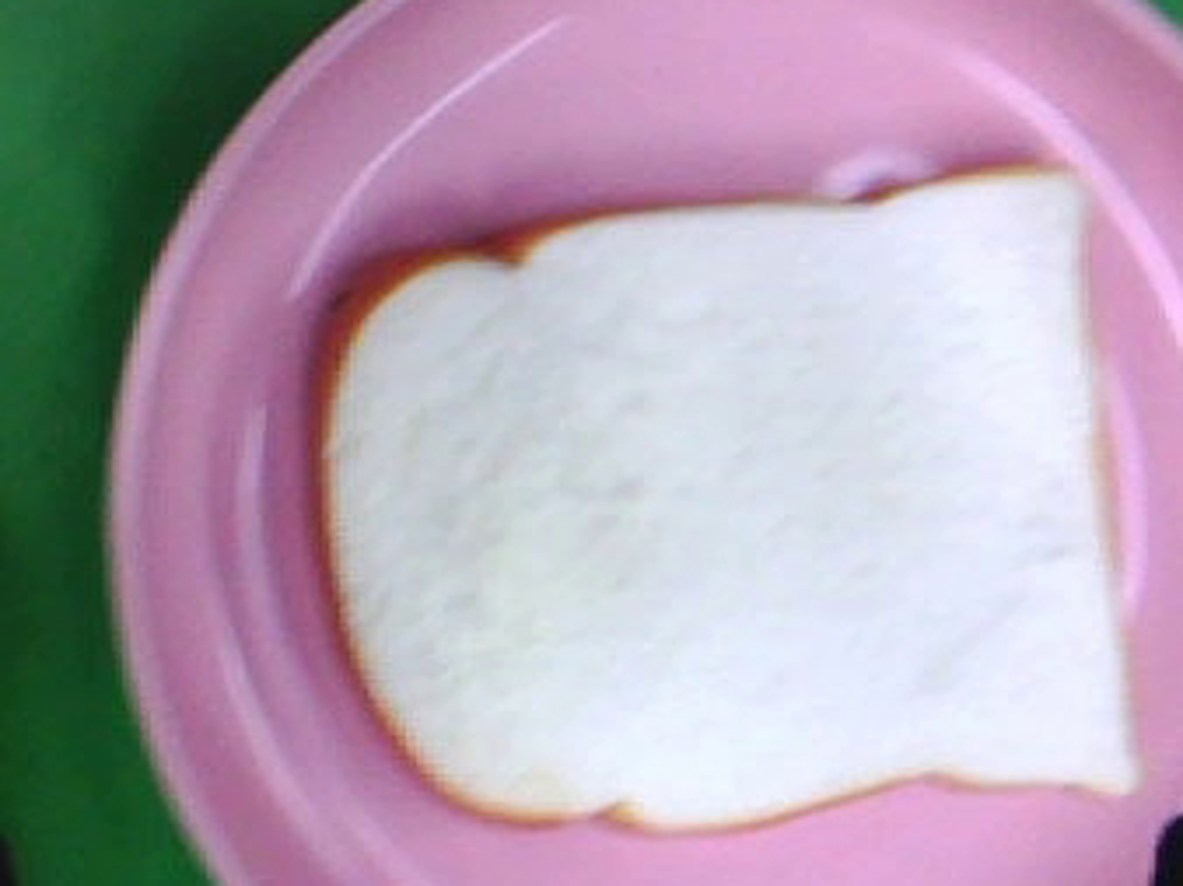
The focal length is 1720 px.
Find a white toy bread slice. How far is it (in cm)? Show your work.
Location: (715, 509)
Opposite edges: (331, 549), (1101, 476)
Size in pixels = sqrt((1101 - 331)^2 + (549 - 476)^2) = 773 px
Actual size ≈ 12.7 cm
Distance = focal length * actual size / size in pixels = 1720 * 12.7 / 773 = 28.3 cm
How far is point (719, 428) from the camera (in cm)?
26.7
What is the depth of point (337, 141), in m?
0.26
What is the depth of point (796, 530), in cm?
27.1
